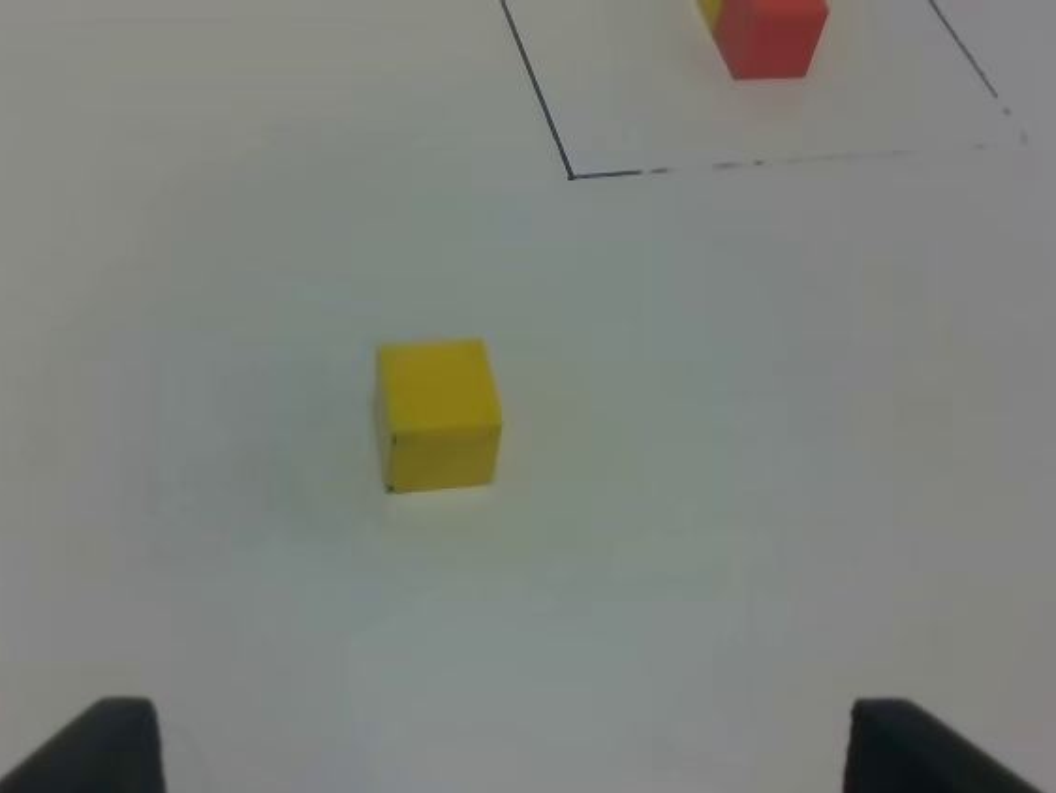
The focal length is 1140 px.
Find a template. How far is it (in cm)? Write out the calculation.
Location: (660, 117)
Edge pixels: (534, 89), (994, 89)
Size in the image = 994 - 534 = 460 px
Real size ≈ 24.0 cm
Depth = focal length * real size / size in the image = 1140 * 24.0 / 460 = 59.5 cm
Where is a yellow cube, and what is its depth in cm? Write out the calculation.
Location: (434, 412)
Edge pixels: (432, 342), (444, 490)
Size in the image = sqrt((444 - 432)^2 + (490 - 342)^2) = 148 px
Real size ≈ 5.5 cm
Depth = focal length * real size / size in the image = 1140 * 5.5 / 148 = 42.4 cm
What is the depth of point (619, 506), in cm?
42.7
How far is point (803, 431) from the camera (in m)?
0.45
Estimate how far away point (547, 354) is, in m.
0.47
